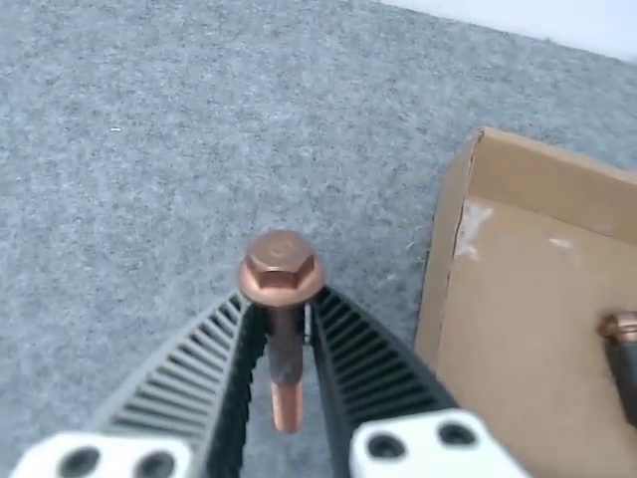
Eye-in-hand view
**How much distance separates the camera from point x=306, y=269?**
0.112 m

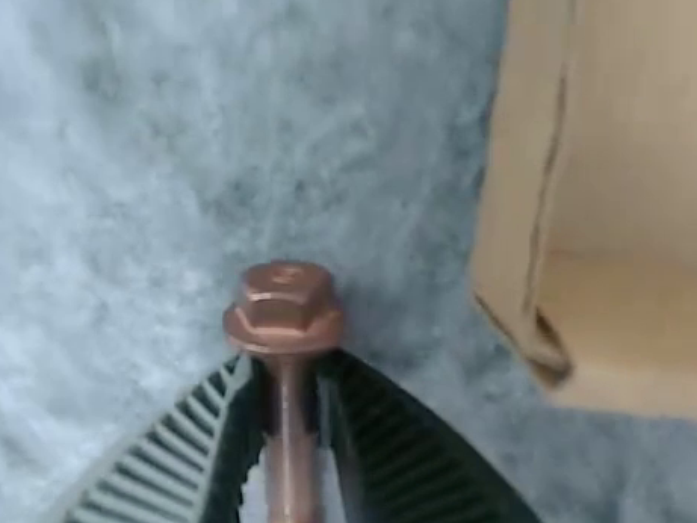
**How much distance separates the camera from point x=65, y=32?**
0.123 m

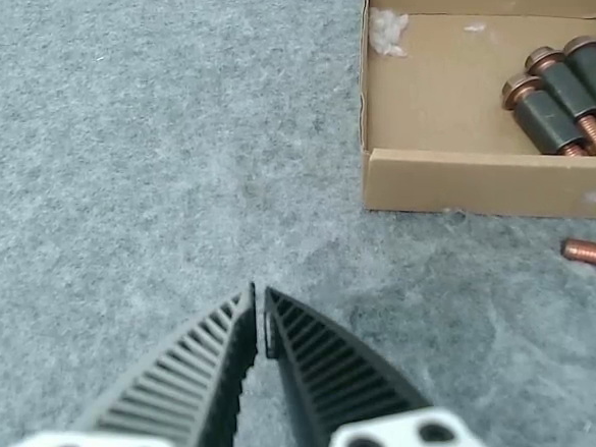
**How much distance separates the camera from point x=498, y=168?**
0.179 m

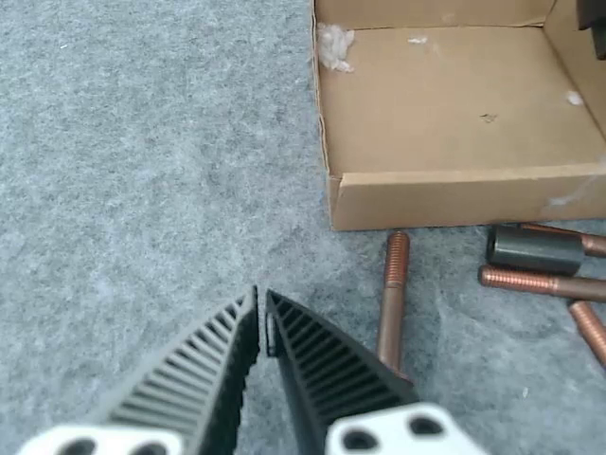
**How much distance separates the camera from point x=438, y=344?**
0.177 m

